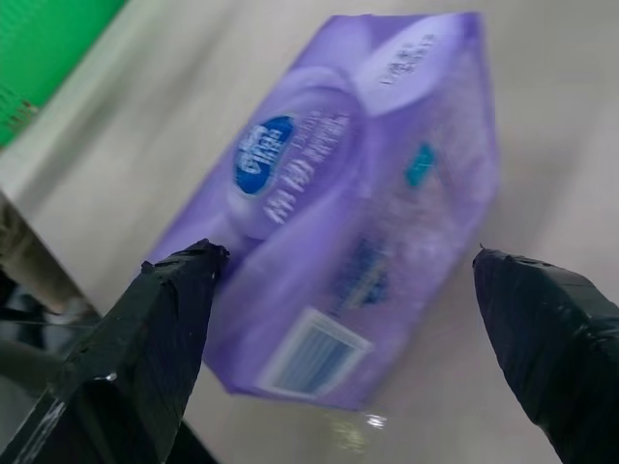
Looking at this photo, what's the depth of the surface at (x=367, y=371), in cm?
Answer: 12.5 cm
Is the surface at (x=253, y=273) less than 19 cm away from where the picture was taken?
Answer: yes
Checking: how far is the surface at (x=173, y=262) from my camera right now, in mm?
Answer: 86 mm
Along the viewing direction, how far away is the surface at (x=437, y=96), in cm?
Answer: 10.5 cm
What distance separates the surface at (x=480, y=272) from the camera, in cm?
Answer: 9.7 cm
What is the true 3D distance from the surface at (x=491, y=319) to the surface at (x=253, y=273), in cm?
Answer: 6.0 cm
